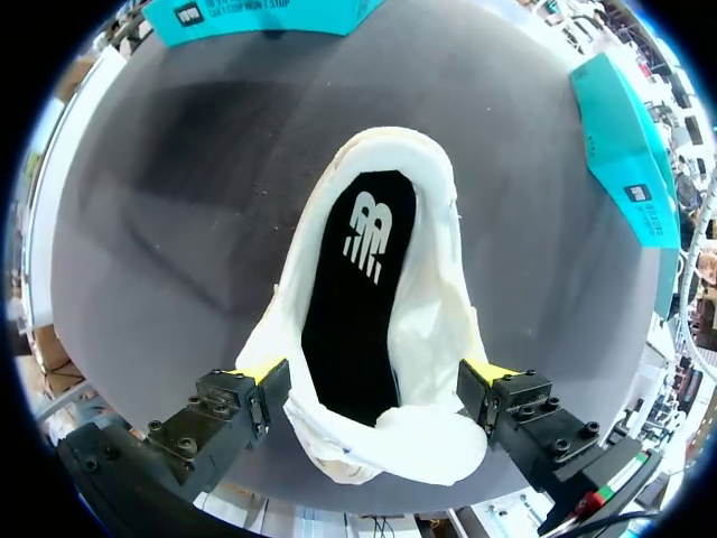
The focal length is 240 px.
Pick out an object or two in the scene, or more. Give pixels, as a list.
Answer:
- black insole (352, 303)

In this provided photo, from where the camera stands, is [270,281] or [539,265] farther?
[539,265]

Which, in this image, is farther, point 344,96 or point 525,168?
point 525,168

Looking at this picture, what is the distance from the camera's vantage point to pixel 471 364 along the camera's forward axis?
9.4 cm

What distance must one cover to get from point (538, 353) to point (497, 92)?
0.35m

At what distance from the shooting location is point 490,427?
0.07 m

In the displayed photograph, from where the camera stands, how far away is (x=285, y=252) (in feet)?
0.62

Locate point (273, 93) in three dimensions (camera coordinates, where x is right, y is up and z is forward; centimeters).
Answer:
(-10.6, 19.0, 17.5)

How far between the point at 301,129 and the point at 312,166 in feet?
0.14

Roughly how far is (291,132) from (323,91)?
0.195ft

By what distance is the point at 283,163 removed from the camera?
18.4cm

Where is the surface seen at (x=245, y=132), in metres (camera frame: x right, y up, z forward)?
(-0.127, 0.141, 0.175)

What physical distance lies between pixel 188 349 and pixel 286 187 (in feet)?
0.64

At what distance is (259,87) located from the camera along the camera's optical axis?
17.1cm

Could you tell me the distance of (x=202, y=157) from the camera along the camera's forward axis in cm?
17.0

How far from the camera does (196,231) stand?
176mm

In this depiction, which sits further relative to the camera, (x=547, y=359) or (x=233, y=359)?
(x=547, y=359)

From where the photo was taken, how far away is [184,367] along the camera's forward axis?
7.11 inches
